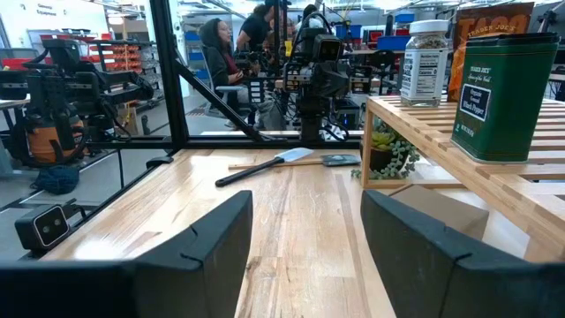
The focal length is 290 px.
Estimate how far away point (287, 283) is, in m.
0.320
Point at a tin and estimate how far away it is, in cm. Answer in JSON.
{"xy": [499, 93], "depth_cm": 18.0}
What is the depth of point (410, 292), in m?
0.075
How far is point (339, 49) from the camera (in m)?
0.584
